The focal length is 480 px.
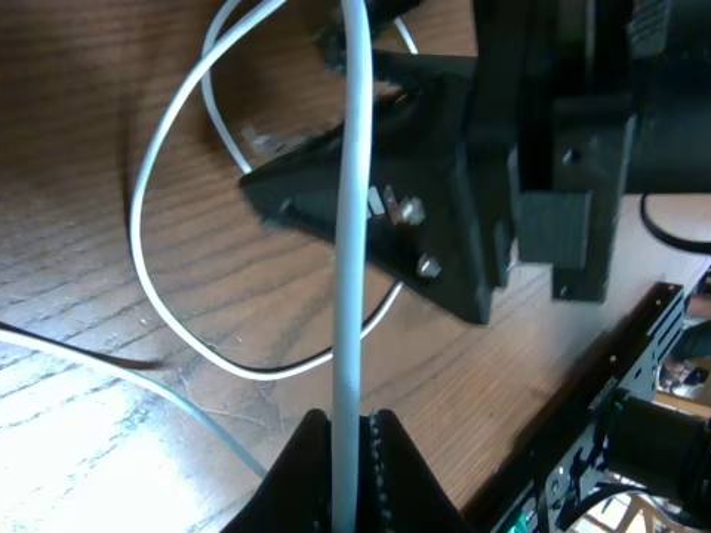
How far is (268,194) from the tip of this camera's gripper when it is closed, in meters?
0.07

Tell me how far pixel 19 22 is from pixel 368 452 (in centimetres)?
14.2

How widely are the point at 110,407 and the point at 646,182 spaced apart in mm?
172

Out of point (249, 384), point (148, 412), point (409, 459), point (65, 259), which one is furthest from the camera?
point (249, 384)

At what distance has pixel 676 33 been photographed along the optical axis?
95mm

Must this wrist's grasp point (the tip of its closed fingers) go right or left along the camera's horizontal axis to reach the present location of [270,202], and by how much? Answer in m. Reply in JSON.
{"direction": "left", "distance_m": 0.022}

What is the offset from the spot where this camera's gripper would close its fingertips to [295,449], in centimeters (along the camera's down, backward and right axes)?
(-0.5, 2.1, -0.8)

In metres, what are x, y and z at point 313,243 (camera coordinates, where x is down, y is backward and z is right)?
(-0.010, -0.204, -0.018)

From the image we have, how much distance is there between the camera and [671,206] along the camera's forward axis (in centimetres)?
50.2

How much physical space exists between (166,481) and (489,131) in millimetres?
166

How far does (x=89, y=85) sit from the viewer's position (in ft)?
0.46

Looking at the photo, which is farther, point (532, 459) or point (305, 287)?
point (532, 459)

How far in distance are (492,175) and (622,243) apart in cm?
39.8

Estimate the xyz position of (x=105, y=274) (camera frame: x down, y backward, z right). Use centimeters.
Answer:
(0.3, -15.2, -7.9)

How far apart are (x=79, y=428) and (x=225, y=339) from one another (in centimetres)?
5.5

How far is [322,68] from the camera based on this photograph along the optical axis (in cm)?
19.3

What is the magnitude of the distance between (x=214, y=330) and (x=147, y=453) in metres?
0.05

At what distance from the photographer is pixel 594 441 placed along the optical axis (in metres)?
0.37

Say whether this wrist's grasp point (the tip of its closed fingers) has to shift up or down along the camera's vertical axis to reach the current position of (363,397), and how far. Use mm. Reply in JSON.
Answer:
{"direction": "down", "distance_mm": 31}

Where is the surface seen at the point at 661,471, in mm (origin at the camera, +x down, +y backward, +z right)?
(147, -344, 220)

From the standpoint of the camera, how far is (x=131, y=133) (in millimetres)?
150

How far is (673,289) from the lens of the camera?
504mm

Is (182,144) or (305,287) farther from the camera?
(305,287)

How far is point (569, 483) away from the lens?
1.180ft

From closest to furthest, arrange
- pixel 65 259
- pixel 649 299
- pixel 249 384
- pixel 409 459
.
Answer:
pixel 409 459
pixel 65 259
pixel 249 384
pixel 649 299

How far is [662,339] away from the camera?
470mm

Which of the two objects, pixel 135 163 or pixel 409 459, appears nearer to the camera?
pixel 409 459
